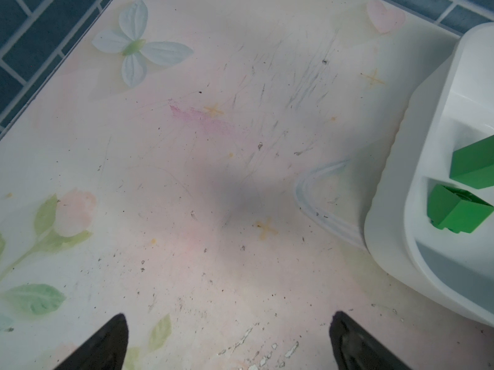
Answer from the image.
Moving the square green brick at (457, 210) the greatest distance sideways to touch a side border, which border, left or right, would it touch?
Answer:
Left
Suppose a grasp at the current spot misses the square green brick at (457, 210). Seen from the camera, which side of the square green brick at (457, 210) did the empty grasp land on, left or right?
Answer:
Left
